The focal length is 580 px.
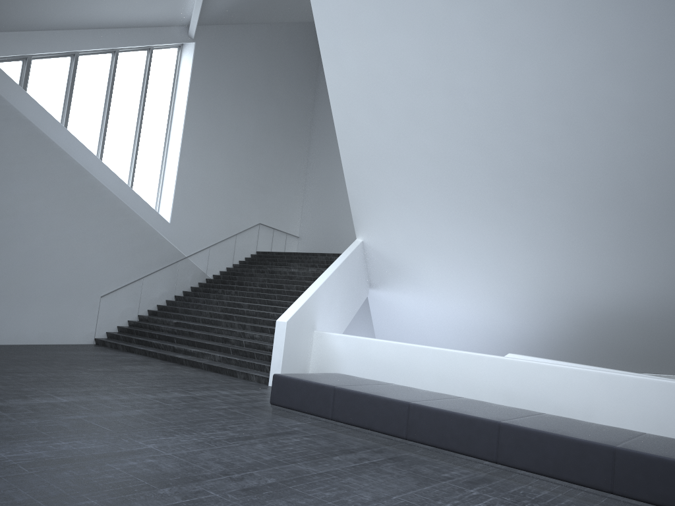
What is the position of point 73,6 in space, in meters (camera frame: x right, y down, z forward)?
(-6.02, -5.61, 13.32)

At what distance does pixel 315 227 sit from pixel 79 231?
11.9 metres

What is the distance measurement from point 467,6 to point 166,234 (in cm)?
1165

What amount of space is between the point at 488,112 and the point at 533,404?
5254 millimetres

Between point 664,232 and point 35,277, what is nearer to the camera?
point 664,232

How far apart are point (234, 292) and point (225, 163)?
519 cm

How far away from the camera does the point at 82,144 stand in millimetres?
14793

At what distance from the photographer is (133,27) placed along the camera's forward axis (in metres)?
16.1

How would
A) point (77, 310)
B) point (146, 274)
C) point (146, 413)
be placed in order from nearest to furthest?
point (146, 413) < point (77, 310) < point (146, 274)

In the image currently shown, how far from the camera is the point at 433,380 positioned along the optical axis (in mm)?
11041

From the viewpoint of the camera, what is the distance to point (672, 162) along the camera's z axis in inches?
358

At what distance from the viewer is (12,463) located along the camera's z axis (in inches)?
191

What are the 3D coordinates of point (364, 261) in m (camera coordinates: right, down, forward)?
(0.82, 0.27, 17.53)

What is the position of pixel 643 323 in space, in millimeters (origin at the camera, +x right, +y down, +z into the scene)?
(6218, 1426, 11871)

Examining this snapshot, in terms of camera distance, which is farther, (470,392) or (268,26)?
(268,26)

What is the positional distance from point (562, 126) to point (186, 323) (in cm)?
1040

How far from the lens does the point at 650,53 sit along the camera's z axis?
8.20 metres

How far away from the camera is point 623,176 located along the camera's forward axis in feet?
32.3

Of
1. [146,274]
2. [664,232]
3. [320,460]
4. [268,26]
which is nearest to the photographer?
[320,460]

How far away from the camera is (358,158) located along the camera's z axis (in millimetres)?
14406

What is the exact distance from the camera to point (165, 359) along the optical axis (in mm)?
13546

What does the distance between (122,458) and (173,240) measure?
1344 cm

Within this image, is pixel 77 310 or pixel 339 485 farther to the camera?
pixel 77 310
